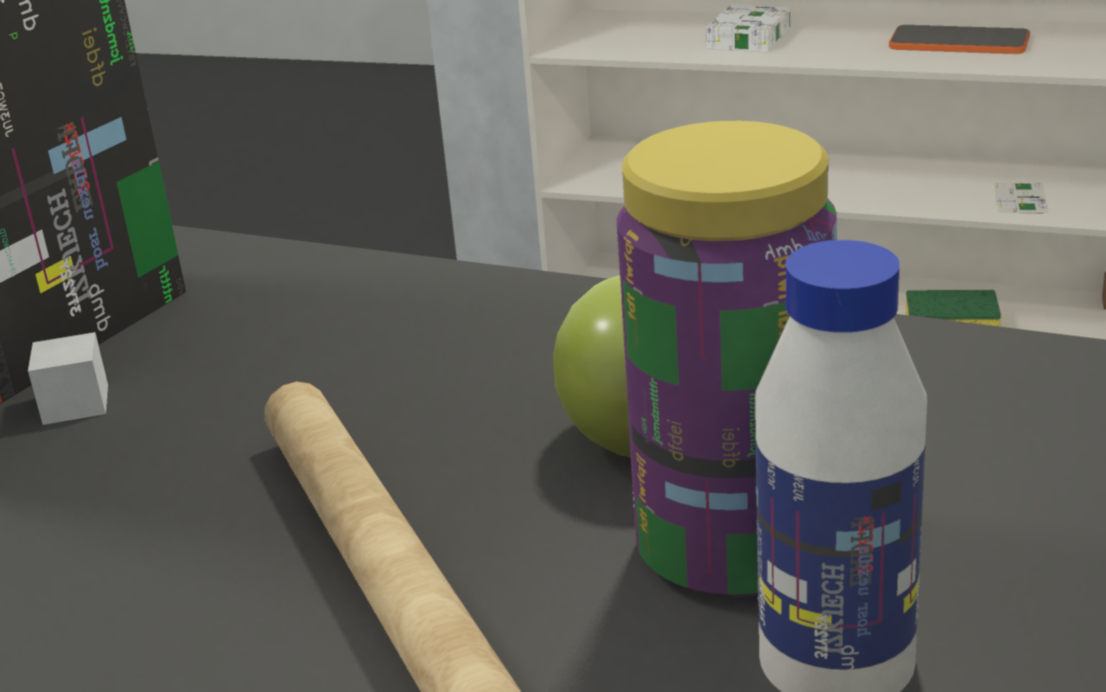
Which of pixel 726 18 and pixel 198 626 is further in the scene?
pixel 726 18

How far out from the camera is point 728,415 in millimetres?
465

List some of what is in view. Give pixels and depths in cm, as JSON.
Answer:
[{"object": "block", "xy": [68, 378], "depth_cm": 63.4}]

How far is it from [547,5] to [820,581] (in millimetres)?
1486

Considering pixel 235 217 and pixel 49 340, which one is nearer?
pixel 49 340

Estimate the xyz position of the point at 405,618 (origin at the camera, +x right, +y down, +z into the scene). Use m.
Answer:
(-0.045, 0.084, 0.472)

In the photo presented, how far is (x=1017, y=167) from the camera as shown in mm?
1837

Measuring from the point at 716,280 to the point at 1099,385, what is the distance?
0.768 feet

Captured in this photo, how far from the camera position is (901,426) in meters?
0.414

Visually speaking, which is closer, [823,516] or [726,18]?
[823,516]

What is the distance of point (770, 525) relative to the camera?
44.0cm

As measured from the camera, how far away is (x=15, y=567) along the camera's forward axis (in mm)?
551

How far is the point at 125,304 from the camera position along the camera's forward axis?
0.711 metres

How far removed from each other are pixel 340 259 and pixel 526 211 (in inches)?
63.65

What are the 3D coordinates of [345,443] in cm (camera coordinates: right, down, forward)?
(-7.6, 3.6, 56.3)

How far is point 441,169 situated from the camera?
2914 mm

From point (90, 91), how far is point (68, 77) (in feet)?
0.044

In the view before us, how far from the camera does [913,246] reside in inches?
77.19
